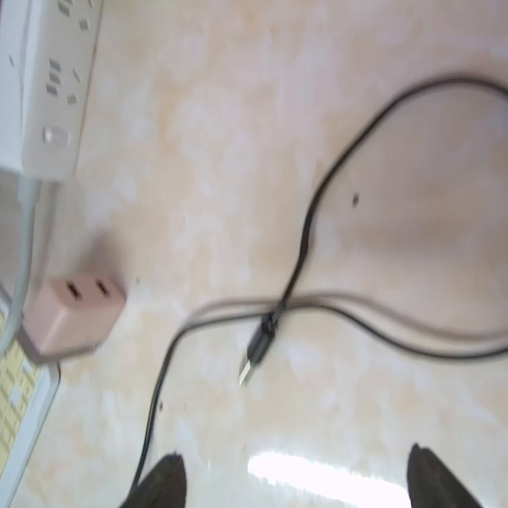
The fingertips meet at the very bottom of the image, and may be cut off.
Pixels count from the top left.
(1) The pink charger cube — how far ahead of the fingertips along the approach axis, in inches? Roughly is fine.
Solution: 4 inches
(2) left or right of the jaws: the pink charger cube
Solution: Left
